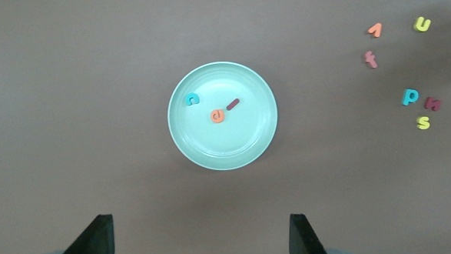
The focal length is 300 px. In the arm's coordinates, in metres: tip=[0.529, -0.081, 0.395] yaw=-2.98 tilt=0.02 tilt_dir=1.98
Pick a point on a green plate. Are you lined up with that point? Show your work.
Green plate: pixel (227, 145)
Going straight down, the gripper lands at: (215, 118)
Gap right in the picture ≈ 0.022 m
Gap up in the picture ≈ -0.050 m
Picture right, in the arm's axes = (cos(yaw), sin(yaw)) = (cos(-2.98), sin(-2.98)) = (-0.987, -0.161)
Picture up, in the arm's axes = (-sin(yaw), cos(yaw)) = (0.161, -0.987)
Move = gap right × picture right + gap up × picture up = 0.022 × (-0.987, -0.161) + (-0.050) × (0.161, -0.987) = (-0.030, 0.046) m
Target = tip + move = (0.529, -0.081) + (-0.030, 0.046) = (0.499, -0.035) m
Distance to move = √((-0.030)² + 0.046²) = 0.055 m
Lined up (within 0.02 m)? 0.055 ≥ 0.02, so no
